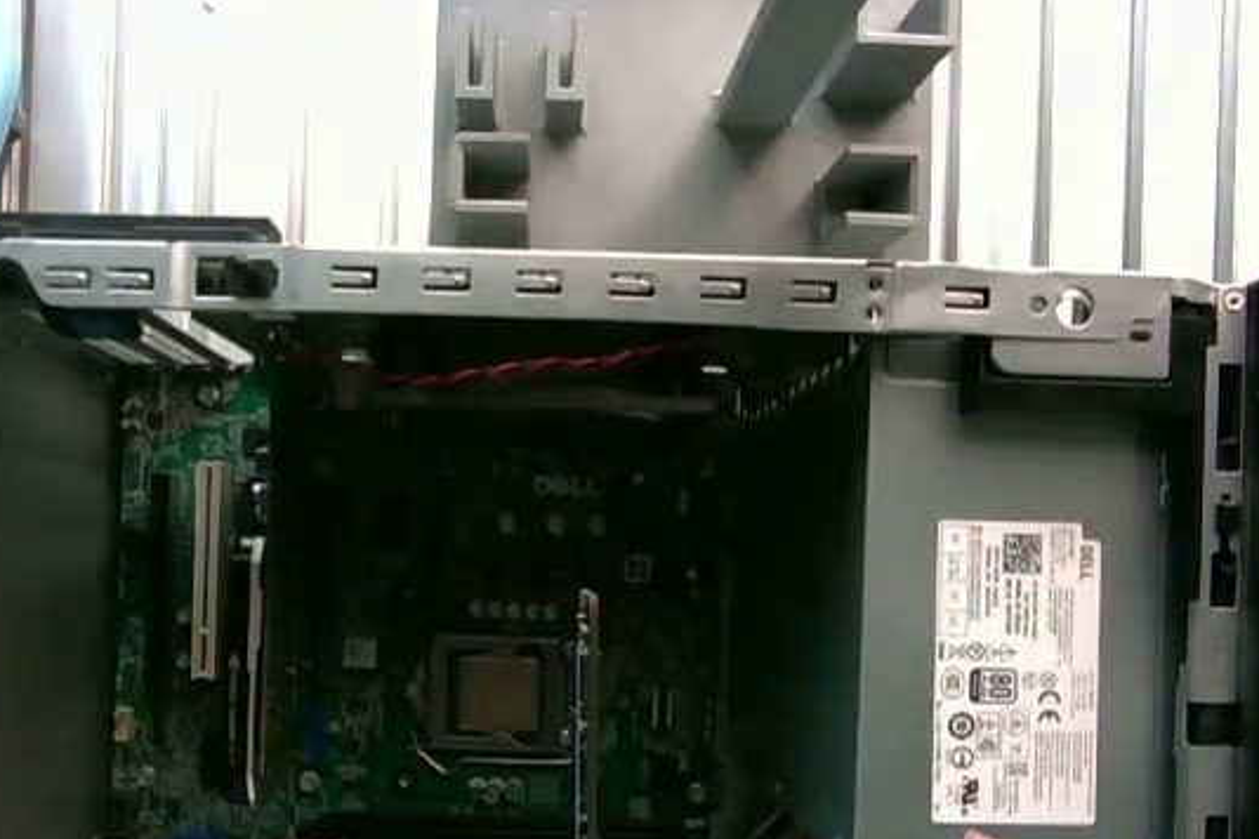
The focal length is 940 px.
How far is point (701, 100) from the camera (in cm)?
38.8
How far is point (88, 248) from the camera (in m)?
0.22
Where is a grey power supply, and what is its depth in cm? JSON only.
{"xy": [1003, 663], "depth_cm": 23.7}
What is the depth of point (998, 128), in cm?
39.3
